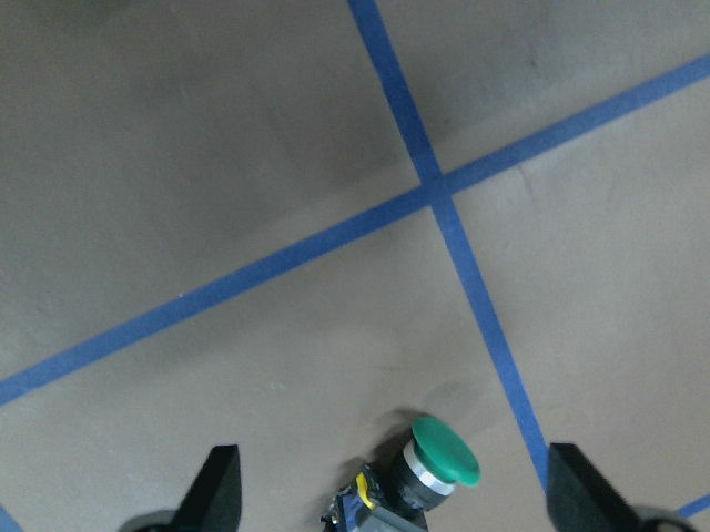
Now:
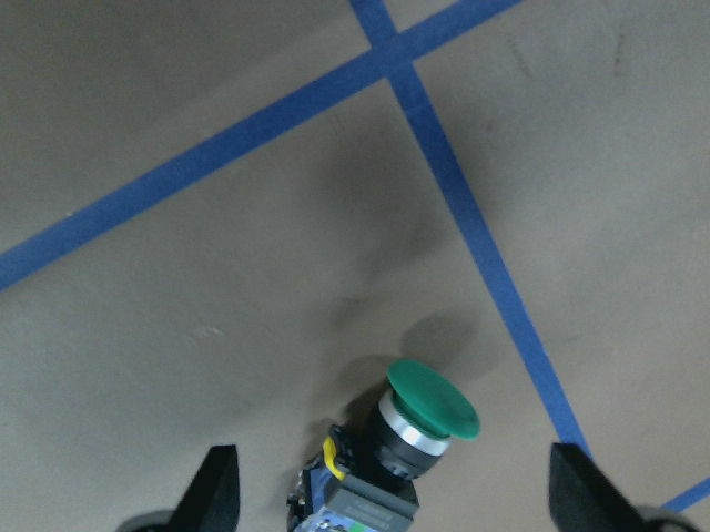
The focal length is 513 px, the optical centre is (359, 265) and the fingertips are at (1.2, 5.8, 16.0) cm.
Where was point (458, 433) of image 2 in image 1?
[463, 480]
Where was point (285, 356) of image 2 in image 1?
[331, 408]
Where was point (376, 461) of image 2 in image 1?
[399, 496]
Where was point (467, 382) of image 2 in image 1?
[472, 437]
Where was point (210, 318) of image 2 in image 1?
[277, 376]
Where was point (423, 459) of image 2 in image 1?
[435, 497]
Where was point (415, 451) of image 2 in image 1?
[429, 491]
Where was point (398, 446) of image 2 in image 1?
[416, 486]
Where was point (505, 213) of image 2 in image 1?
[512, 309]
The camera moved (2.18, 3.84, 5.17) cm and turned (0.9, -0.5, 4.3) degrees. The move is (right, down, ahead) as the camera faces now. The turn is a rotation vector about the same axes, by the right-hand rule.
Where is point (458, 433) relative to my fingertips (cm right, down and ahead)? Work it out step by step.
Match in image 1: (463, 480)
Lens distortion: small
With the camera's turn undone = (463, 480) rotated by (-0.9, 0.5, -4.3) degrees = (485, 481)
Disparity in y = 481 - 433 = 48 px
Pixels from centre = 481 - 265 = 216 px
Depth = (focal length · move down - pixels from centre · move ahead) / disparity = (513 · 3.84 - 216 · 5.17) / 48 = (1969.92 - 1116.72) / 48 = 853.2 / 48 = 17.8 cm
Right of the camera = (x - centre x) · depth / focal length = (458 - 359) · 17.8 / 513 = 3.4 cm
Down from the camera = (y - centre y) · depth / focal length = (433 - 265) · 17.8 / 513 = 5.8 cm
Offset = (right, down, depth) - fingertips = (3.4, 5.8, 17.8) - (1.2, 5.8, 16.0) = (2.2, 0.0, 1.8) cm
Between the fingers? no
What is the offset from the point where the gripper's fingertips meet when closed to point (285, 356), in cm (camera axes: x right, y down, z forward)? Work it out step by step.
Match in image 1: (331, 408)
Lens distortion: small
With the camera's turn undone = (331, 408) rotated by (-0.9, 0.5, -4.3) degrees = (347, 418)
Disparity in x = 347 - 285 = 62 px
Pixels from centre = 347 - 359 = -12 px
Depth = (focal length · move right - pixels from centre · move ahead) / disparity = (513 · 2.18 - (-12) · 5.17) / 62 = (1118.34 - (-62.04)) / 62 = 1180.38 / 62 = 19.0 cm
Right of the camera = (x - centre x) · depth / focal length = (285 - 359) · 19.0 / 513 = -2.7 cm
Down from the camera = (y - centre y) · depth / focal length = (356 - 265) · 19.0 / 513 = 3.4 cm
Offset = (right, down, depth) - fingertips = (-2.7, 3.4, 19.0) - (1.2, 5.8, 16.0) = (-3.9, -2.4, 3.0) cm
Between the fingers? no
